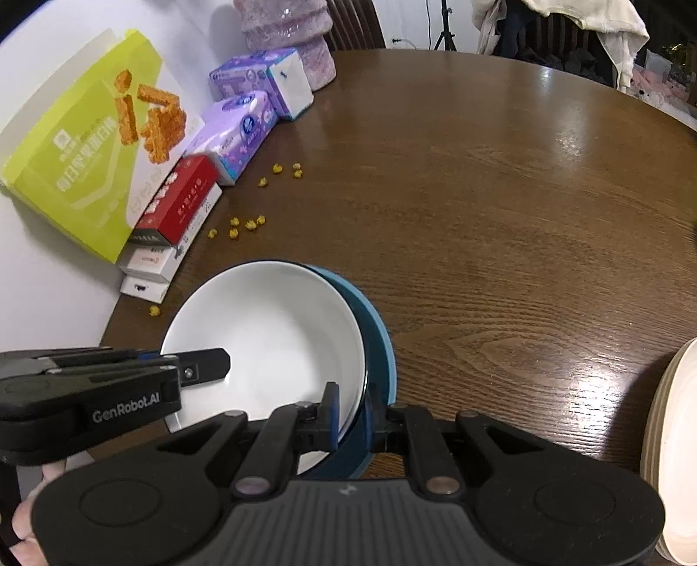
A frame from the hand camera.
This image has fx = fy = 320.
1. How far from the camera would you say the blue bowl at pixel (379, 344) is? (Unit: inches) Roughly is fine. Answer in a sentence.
The blue bowl at pixel (379, 344) sits 6in from the camera.
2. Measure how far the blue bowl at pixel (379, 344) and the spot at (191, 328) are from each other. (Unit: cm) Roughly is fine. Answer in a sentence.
The estimated distance from the spot at (191, 328) to the blue bowl at pixel (379, 344) is 10cm.
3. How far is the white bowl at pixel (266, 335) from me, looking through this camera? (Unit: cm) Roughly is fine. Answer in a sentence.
Seen from the camera, the white bowl at pixel (266, 335) lies at a depth of 17cm.
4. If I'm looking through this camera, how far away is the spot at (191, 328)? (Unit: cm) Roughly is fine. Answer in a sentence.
The spot at (191, 328) has a depth from the camera of 16cm.
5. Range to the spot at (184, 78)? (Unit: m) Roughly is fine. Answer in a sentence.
Looking through the camera, the spot at (184, 78) is about 0.33m away.
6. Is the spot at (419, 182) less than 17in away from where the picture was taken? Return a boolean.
True
